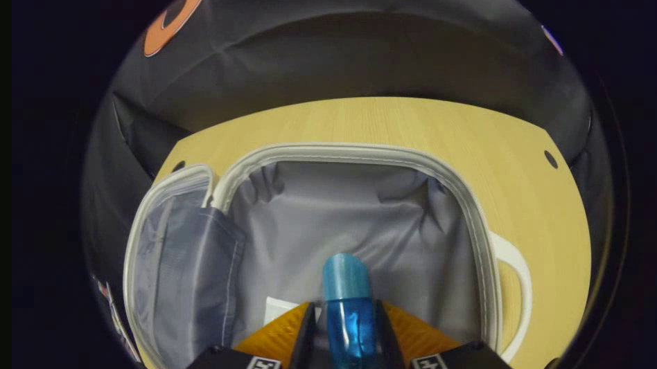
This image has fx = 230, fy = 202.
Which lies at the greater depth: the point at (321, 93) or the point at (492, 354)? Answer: point at (321, 93)
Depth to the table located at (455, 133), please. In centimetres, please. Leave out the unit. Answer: 35.0
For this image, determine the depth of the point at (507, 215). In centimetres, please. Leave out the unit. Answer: 23.5
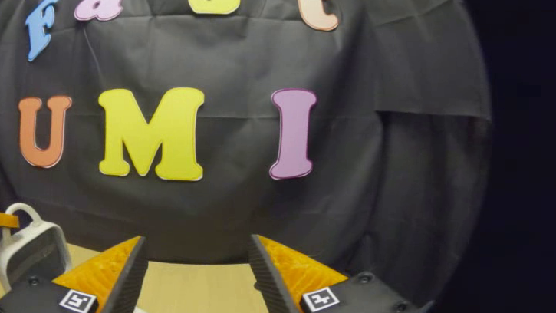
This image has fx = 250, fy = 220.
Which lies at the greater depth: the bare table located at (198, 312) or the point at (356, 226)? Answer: point at (356, 226)
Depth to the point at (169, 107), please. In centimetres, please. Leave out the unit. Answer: 71.4
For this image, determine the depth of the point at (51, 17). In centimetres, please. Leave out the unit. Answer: 57.8
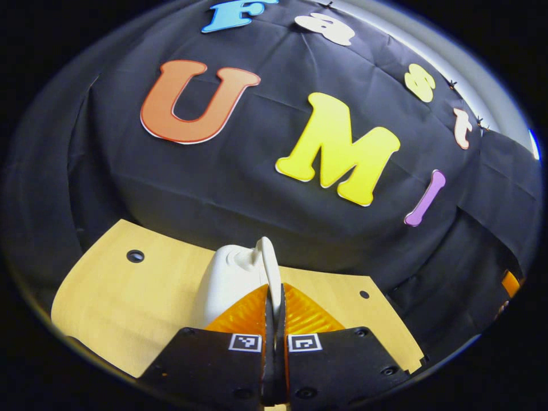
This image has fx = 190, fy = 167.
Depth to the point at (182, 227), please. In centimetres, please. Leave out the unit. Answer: 48.3
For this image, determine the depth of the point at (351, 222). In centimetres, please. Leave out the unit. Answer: 55.1
